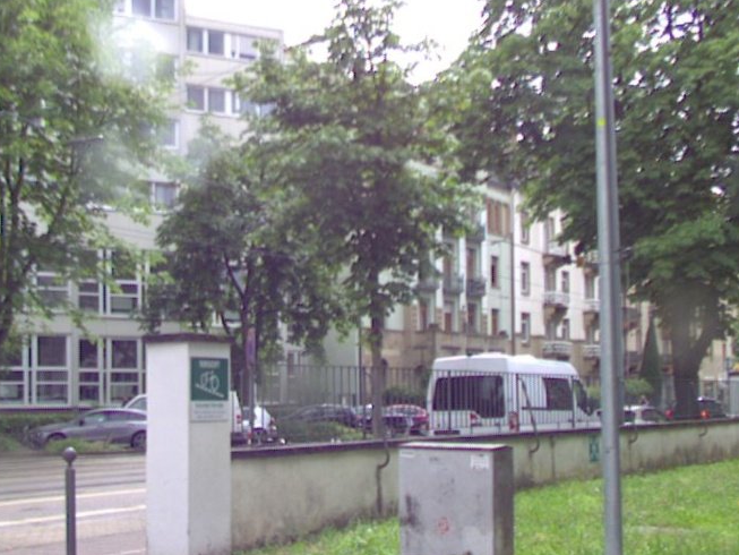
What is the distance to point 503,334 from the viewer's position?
77554 mm

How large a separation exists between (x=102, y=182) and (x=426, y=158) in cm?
1440

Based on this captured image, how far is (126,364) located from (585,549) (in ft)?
147

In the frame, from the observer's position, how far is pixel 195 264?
41.0m

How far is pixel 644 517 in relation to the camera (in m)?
11.9

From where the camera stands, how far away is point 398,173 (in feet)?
65.5

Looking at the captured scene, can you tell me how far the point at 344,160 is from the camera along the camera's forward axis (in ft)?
60.0

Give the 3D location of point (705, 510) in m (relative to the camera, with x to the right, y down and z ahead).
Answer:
(3.54, 2.43, 12.42)

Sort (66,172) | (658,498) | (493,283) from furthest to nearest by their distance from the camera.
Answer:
(493,283) → (66,172) → (658,498)

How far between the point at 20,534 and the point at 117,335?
34381 mm

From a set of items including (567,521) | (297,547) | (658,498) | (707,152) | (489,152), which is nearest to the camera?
(297,547)

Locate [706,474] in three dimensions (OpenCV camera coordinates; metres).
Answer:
(5.40, 3.13, 18.94)

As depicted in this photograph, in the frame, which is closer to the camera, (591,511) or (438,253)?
(591,511)

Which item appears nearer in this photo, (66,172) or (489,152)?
(489,152)

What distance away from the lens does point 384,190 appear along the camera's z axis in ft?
64.5

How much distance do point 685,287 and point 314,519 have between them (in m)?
21.0

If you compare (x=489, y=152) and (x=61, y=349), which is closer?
(x=489, y=152)

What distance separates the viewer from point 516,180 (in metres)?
35.8

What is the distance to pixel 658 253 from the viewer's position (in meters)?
28.3

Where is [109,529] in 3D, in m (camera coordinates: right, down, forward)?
(-3.32, 3.11, 13.89)

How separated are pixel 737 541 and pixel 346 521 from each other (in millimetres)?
3415

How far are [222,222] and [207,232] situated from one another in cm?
199

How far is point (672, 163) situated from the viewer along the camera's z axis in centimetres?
3340
